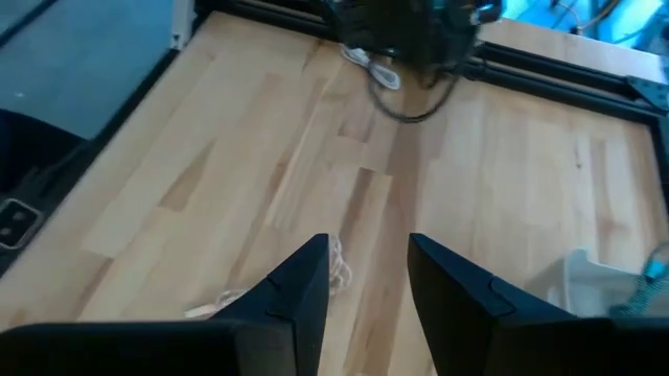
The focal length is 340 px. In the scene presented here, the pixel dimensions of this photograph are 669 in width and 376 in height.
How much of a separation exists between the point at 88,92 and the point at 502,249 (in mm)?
1794

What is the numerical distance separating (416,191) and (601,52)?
1.530ft

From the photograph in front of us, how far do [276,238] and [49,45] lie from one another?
1961mm

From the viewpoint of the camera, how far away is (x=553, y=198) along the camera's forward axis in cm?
44.4

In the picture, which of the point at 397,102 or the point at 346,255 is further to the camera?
the point at 397,102

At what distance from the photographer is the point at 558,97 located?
0.527m

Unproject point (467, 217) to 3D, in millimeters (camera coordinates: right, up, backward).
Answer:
(158, -37, -422)

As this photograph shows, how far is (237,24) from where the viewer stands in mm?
562

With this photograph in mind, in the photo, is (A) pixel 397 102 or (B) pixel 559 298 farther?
(A) pixel 397 102

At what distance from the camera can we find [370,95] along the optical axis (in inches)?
19.96

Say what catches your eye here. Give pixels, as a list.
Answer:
- cable [337,268]

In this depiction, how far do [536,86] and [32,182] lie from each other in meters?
0.675

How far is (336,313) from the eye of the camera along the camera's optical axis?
0.355 metres

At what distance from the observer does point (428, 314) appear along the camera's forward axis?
0.087 m

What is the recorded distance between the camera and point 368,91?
51.1 cm

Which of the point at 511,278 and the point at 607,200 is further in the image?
the point at 607,200

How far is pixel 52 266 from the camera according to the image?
35.5cm

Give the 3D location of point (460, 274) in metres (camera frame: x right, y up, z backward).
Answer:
(0.026, -0.019, -0.075)
